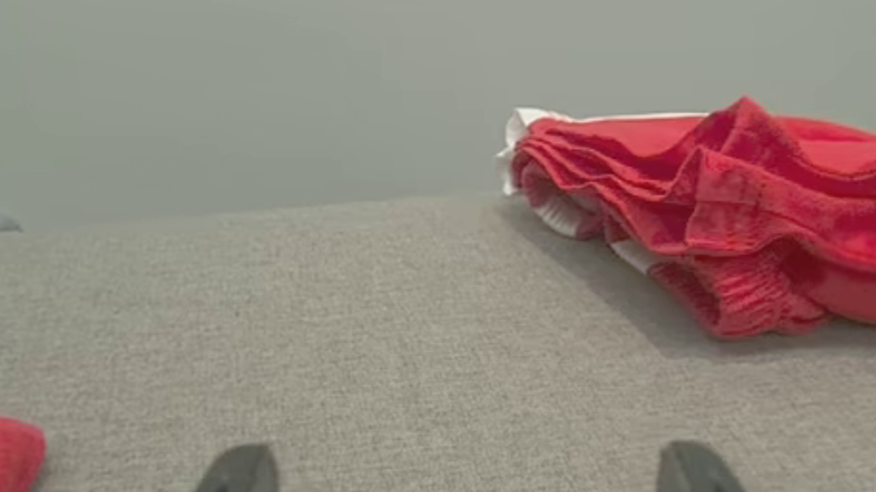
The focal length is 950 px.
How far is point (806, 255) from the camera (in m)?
0.25
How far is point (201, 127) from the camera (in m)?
0.66
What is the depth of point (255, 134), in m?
0.67
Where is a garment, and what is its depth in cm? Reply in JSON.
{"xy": [794, 219], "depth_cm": 23.9}
